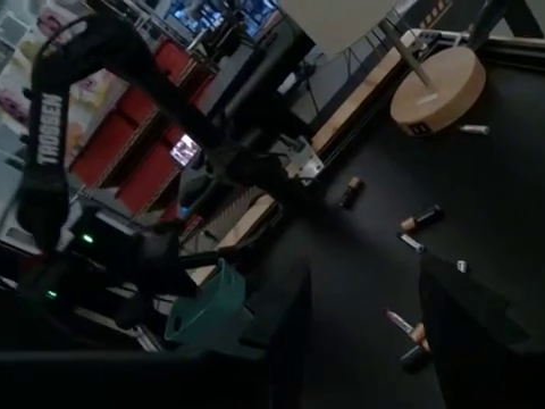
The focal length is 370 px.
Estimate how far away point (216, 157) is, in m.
0.598
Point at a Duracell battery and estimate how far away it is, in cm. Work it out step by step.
Pixel: (422, 220)
Opposite edges: (403, 230), (442, 210)
Apparent size = √((442 - 403)² + (230 - 210)²) = 44 px
Physical size ≈ 5.1 cm
Distance from the camera = focal length × physical size / apparent size = 370 × 5.1 / 44 = 42.9 cm
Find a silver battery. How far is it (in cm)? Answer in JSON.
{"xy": [403, 236], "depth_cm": 43.7}
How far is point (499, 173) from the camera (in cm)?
39.8
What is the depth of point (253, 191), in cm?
89.5
